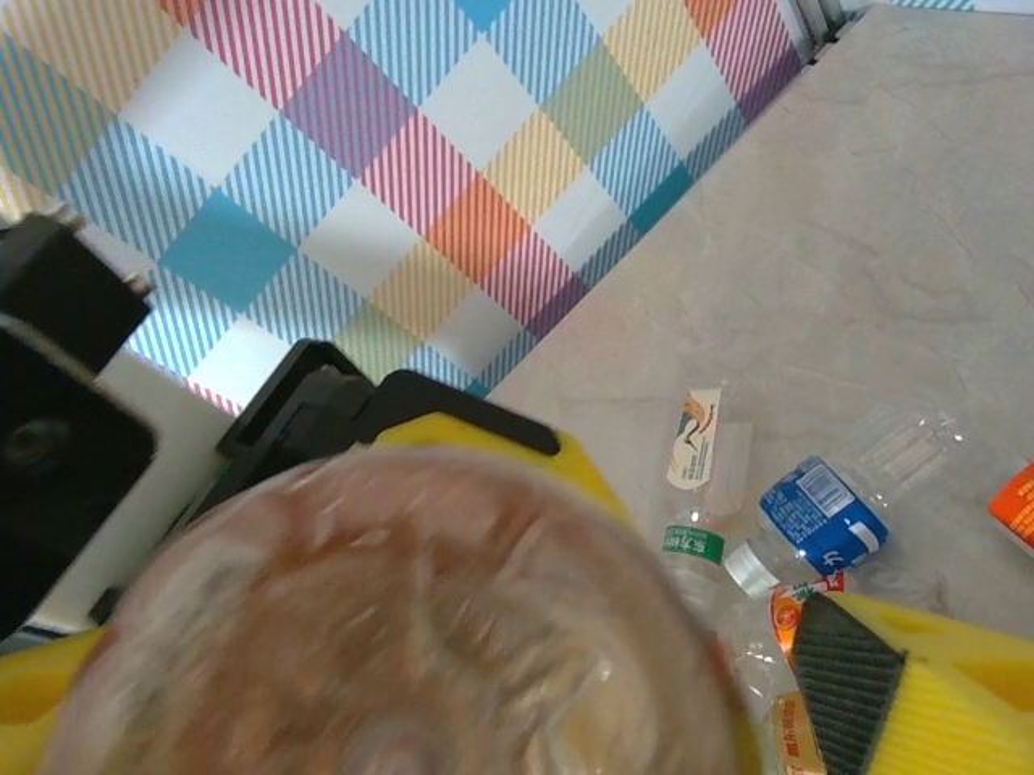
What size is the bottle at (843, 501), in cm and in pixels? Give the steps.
Real span ≈ 17.3 cm
Edges: (741, 585), (949, 417)
Span in the image = sqrt((949 - 741)^2 + (585 - 417)^2) = 267 px
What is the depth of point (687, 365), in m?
0.56
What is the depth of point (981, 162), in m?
0.47
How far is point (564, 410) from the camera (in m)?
0.63
